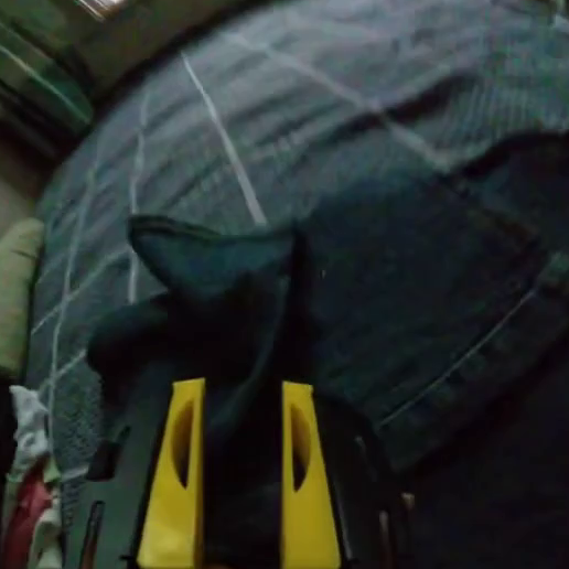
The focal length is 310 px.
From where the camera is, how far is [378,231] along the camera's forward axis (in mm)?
362

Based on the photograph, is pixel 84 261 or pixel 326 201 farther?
pixel 84 261

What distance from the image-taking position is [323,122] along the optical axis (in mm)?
543

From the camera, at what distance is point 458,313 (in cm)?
27.1

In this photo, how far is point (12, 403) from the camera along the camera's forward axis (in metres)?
0.411

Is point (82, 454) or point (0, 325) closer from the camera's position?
point (82, 454)

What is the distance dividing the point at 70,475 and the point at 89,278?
0.424 meters

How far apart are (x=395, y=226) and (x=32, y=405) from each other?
0.670 m

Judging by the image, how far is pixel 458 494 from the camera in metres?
0.190

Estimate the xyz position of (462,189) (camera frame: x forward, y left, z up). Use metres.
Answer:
(0.354, -0.213, 0.127)

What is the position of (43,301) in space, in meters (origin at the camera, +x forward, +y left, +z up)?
(0.708, 0.653, -0.002)

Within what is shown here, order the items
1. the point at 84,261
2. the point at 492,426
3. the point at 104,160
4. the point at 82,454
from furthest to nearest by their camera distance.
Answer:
the point at 104,160, the point at 84,261, the point at 82,454, the point at 492,426

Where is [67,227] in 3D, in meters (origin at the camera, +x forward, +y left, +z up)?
(0.892, 0.691, 0.236)

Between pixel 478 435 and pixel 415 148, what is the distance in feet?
1.238

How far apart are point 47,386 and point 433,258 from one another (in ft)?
2.273

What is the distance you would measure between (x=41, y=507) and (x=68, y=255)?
0.676m

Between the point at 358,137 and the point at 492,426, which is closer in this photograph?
the point at 492,426

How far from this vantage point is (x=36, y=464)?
0.333m

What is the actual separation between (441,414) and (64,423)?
559 mm

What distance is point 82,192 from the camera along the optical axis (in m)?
1.009

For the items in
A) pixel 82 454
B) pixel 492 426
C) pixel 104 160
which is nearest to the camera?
pixel 492 426

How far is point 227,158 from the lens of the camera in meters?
0.602

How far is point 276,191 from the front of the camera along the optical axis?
477mm
